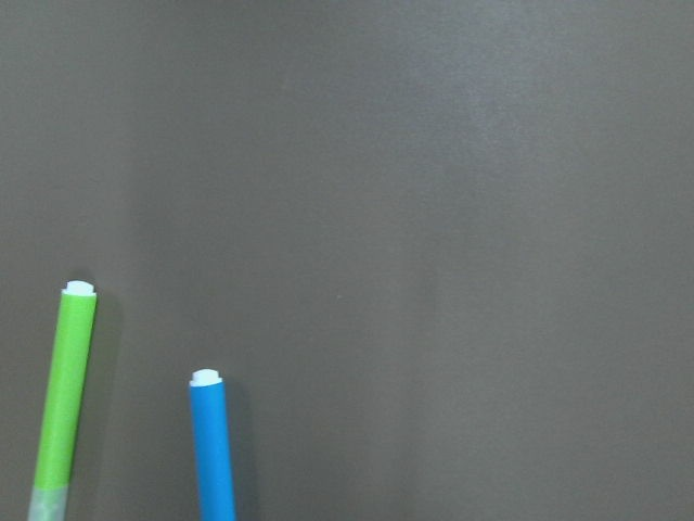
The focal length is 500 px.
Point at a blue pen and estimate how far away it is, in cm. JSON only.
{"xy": [208, 404], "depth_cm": 23.1}
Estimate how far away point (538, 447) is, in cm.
23.3
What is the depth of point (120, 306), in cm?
24.9
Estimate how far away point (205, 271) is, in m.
0.25
